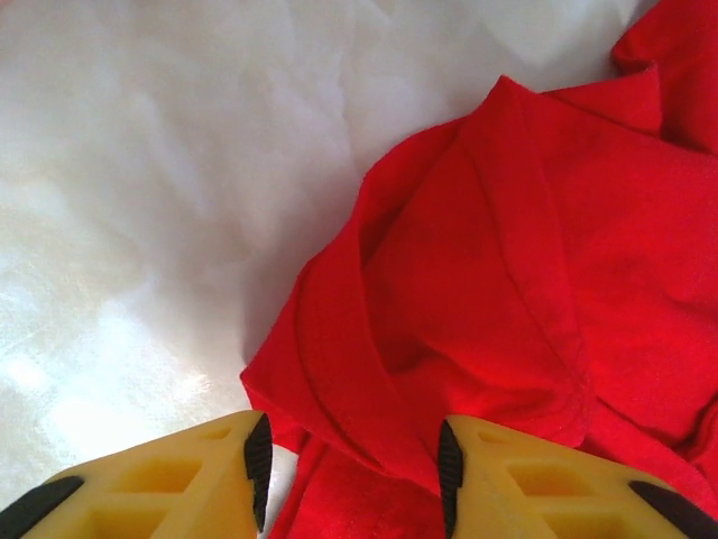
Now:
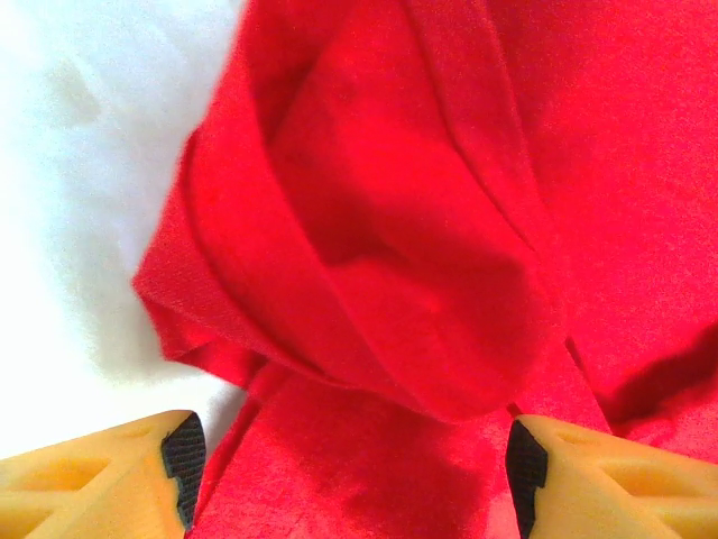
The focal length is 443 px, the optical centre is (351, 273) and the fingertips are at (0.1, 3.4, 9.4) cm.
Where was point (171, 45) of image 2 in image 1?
[310, 202]
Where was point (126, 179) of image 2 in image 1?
[260, 303]
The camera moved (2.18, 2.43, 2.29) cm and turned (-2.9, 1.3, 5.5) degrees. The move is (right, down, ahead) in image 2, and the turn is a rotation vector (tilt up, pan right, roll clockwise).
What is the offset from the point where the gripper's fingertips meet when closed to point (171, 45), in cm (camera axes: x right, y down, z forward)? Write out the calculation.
In image 1: (310, 202)
Lens distortion: small
Without the rotation = (310, 202) rotated by (2.9, -1.3, -5.5) degrees = (292, 183)
Parallax in y = 183 - 45 = 138 px
Pixels from centre = 183 - 273 = -90 px
Depth = (focal length × move down - pixels from centre × move ahead) / parallax = (443 × 2.43 - (-90) × 2.29) / 138 = (1076.49 - (-206.1)) / 138 = 1282.59 / 138 = 9.3 cm
Right of the camera = (x - centre x) × depth / focal length = (171 - 351) × 9.3 / 443 = -3.8 cm
Down from the camera = (y - centre y) × depth / focal length = (45 - 273) × 9.3 / 443 = -4.8 cm
From the fingertips = (right, down, depth) - fingertips = (-3.8, -4.8, 9.3) - (0.1, 3.4, 9.4) = (-3.9, -8.2, -0.1) cm
Between the fingers? no
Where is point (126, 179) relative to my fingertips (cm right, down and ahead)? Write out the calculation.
In image 1: (260, 303)
Lens distortion: small
Without the rotation = (260, 303) rotated by (2.9, -1.3, -5.5) degrees = (252, 290)
Parallax in x = 252 - 126 = 126 px
Pixels from centre = 252 - 351 = -99 px
Depth = (focal length × move right - pixels from centre × move ahead) / parallax = (443 × 2.18 - (-99) × 2.29) / 126 = (965.74 - (-226.71)) / 126 = 1192.45 / 126 = 9.5 cm
Right of the camera = (x - centre x) × depth / focal length = (126 - 351) × 9.5 / 443 = -4.8 cm
Down from the camera = (y - centre y) × depth / focal length = (179 - 273) × 9.5 / 443 = -2.0 cm
From the fingertips = (right, down, depth) - fingertips = (-4.8, -2.0, 9.5) - (0.1, 3.4, 9.4) = (-4.9, -5.4, 0.1) cm
Between the fingers? no
